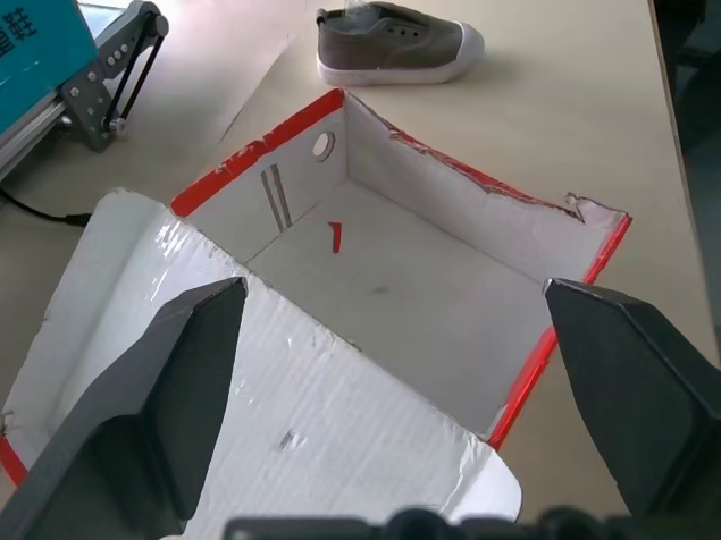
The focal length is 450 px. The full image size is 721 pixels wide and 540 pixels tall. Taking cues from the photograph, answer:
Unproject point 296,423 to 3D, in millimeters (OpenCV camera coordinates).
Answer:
(-25, 61, 174)

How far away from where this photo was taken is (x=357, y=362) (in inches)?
6.79

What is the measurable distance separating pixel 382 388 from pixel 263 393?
0.050 meters

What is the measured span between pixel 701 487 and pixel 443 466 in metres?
0.102

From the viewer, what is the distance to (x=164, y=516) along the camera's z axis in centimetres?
6.9

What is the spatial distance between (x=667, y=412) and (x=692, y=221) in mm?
320

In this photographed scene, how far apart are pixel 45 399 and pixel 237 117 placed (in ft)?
0.908

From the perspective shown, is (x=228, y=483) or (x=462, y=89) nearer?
(x=228, y=483)

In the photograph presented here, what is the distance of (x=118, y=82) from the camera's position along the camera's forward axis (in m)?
0.386

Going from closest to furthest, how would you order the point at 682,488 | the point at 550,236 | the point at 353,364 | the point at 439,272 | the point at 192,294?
the point at 682,488 < the point at 192,294 < the point at 353,364 < the point at 550,236 < the point at 439,272

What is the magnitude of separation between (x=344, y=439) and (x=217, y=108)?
35.4 cm

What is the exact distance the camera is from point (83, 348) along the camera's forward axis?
233 mm

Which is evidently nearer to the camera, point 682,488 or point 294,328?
point 682,488

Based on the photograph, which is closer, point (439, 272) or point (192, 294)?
point (192, 294)

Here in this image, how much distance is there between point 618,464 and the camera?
0.253 ft

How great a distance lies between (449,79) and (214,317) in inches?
16.15

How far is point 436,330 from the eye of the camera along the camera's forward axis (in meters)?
0.272

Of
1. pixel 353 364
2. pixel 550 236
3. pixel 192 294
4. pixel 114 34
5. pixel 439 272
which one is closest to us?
pixel 192 294

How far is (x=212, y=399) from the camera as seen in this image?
0.083 metres

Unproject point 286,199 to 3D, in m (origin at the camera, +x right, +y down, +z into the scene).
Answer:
(-0.051, -0.048, 0.307)

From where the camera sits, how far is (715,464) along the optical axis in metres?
0.060

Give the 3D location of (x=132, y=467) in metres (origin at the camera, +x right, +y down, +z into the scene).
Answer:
(-0.032, 0.028, 0.062)

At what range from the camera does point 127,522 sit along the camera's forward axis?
62 millimetres
